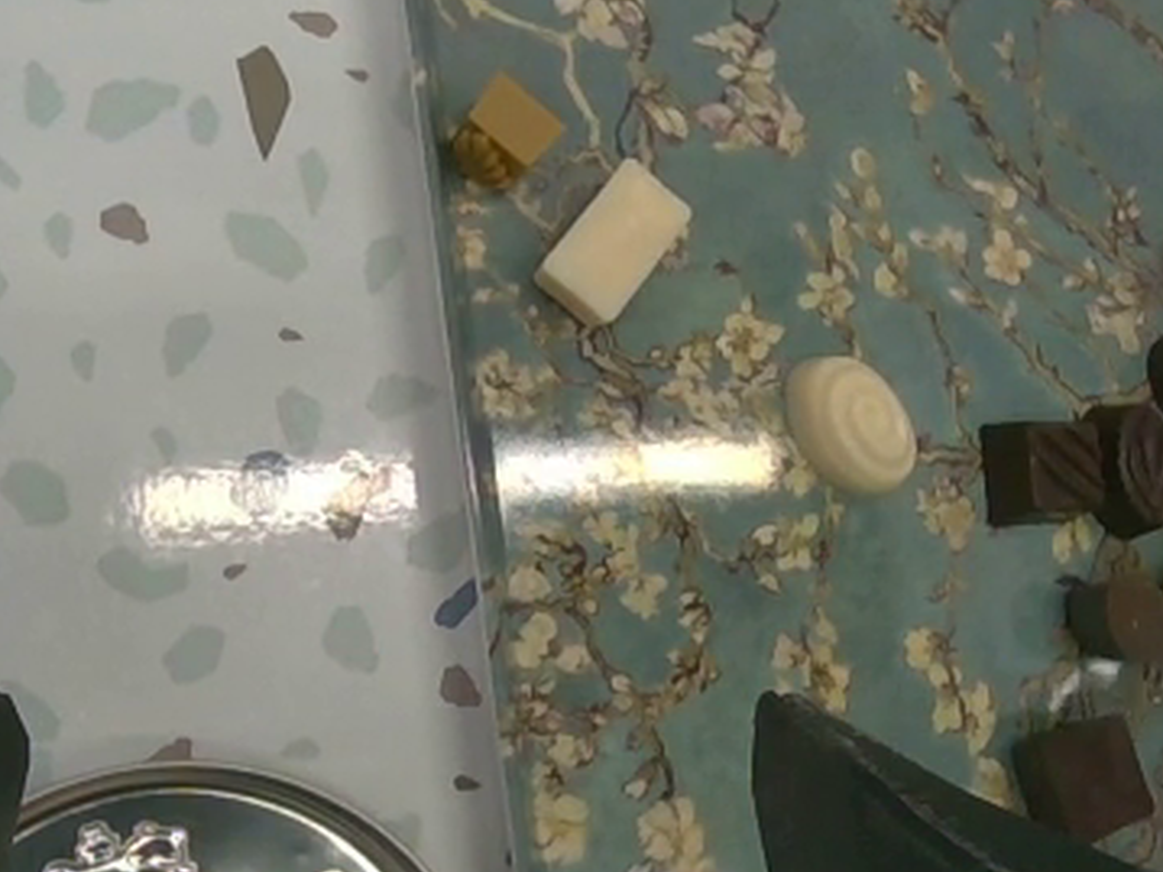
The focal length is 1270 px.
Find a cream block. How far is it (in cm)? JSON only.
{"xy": [620, 238], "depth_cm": 29.2}
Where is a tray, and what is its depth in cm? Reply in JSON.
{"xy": [983, 21], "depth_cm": 34.9}
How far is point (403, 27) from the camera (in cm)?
30.6
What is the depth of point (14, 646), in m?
0.27
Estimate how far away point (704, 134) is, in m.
0.32
